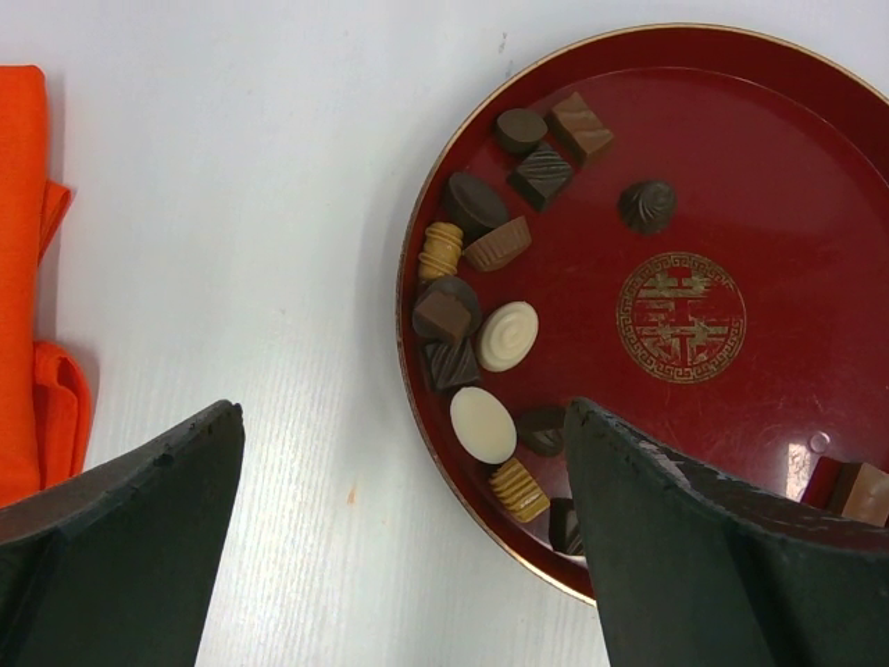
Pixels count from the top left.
Operator: Is it false that the red plate at pixel (x=823, y=235) sits right of the photo's centre?
Robot: No
Operator: If you swept your gaze across the photo from one side edge to the other, which edge, left or right, should you start from to reach the red plate at pixel (x=823, y=235) as late as possible?
Robot: Left
